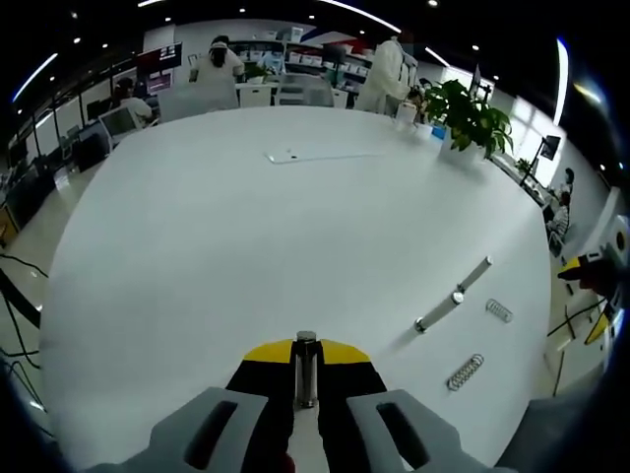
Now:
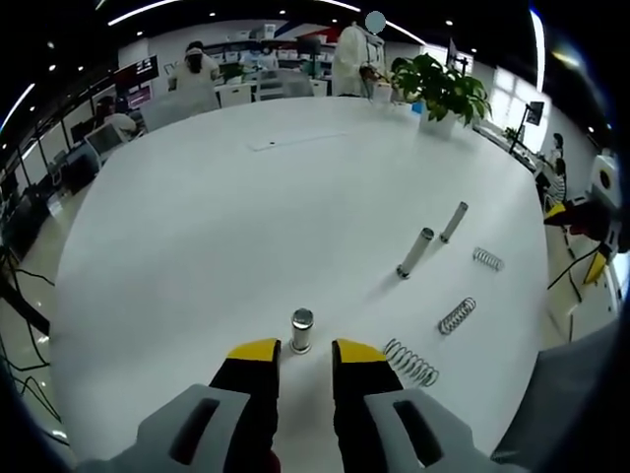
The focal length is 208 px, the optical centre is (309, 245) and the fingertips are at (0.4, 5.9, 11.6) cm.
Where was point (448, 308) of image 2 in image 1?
[457, 365]
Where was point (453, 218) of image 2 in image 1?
[474, 270]
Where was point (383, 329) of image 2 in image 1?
[395, 384]
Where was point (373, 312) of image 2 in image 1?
[388, 367]
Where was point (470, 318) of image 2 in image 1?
[476, 374]
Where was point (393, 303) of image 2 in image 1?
[408, 358]
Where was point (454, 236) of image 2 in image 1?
[471, 287]
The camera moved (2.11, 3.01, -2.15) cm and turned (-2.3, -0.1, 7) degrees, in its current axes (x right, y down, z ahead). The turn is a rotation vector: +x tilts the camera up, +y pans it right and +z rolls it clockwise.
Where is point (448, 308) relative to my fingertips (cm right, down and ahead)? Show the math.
In image 1: (457, 365)
Lens distortion: too large to triangulate
Depth ≈ 16.7 cm
Right of the camera ≈ 13.8 cm
Down from the camera ≈ 6.3 cm
Offset = (right, down, depth) - fingertips = (13.8, 6.3, 16.7) - (0.4, 5.9, 11.6) = (13.4, 0.4, 5.1) cm
Is that point where the fingertips would close? no
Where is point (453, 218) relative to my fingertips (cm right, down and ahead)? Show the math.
In image 1: (474, 270)
Lens distortion: too large to triangulate
Depth ≈ 20.4 cm
Right of the camera ≈ 17.1 cm
Down from the camera ≈ -3.2 cm
Offset = (right, down, depth) - fingertips = (17.1, -3.2, 20.4) - (0.4, 5.9, 11.6) = (16.7, -9.1, 8.8) cm
Is that point where the fingertips would close? no
